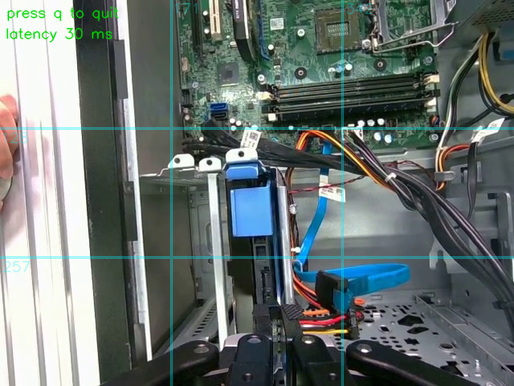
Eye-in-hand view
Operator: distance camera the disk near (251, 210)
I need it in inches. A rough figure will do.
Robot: 7 inches
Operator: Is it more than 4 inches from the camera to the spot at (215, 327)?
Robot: yes
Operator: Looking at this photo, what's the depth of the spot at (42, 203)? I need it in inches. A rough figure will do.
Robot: 14 inches
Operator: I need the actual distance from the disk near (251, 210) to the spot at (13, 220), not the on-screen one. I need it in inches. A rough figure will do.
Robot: 13 inches
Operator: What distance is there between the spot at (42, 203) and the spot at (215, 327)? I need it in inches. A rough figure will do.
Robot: 10 inches
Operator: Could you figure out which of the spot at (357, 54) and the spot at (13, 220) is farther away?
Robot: the spot at (13, 220)
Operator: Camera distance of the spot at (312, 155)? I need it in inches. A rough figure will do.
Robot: 10 inches
